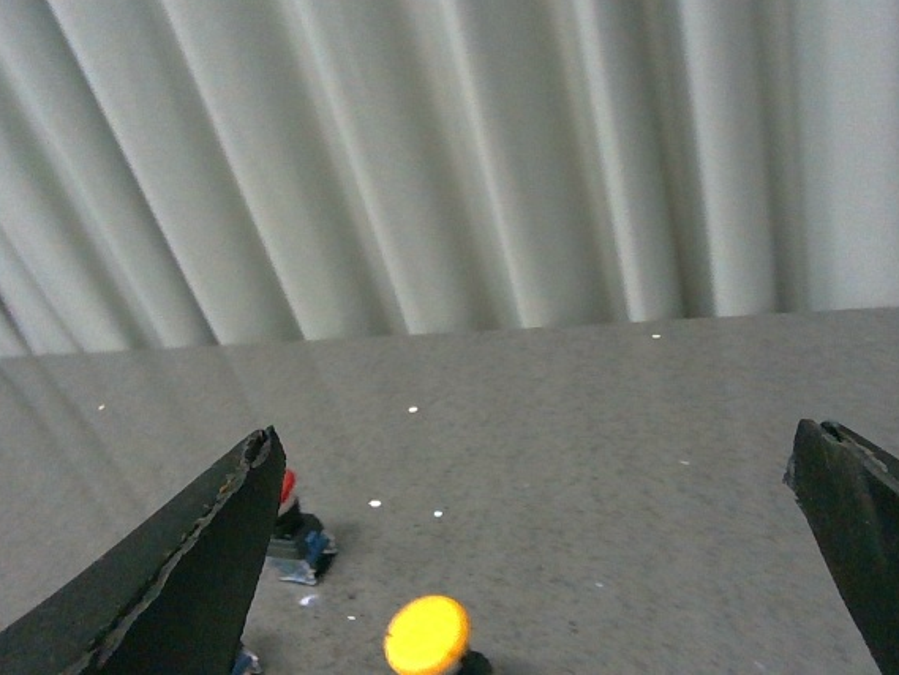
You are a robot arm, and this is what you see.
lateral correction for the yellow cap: left
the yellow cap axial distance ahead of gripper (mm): 91
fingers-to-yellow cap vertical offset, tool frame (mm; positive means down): 196
